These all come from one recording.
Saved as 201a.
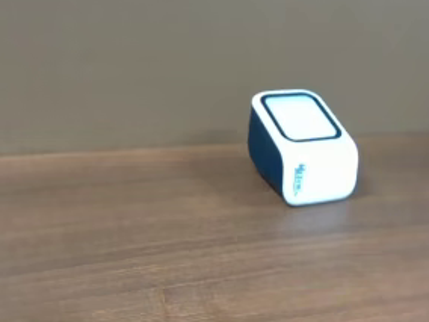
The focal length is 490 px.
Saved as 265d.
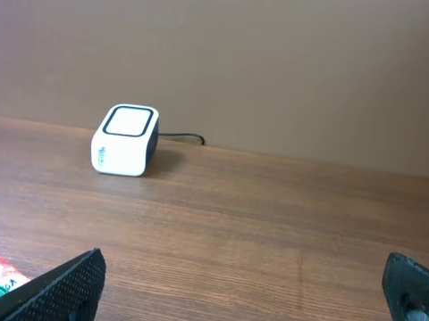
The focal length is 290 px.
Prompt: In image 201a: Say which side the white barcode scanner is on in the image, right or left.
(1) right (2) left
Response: (1) right

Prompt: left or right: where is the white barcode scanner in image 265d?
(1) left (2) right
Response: (1) left

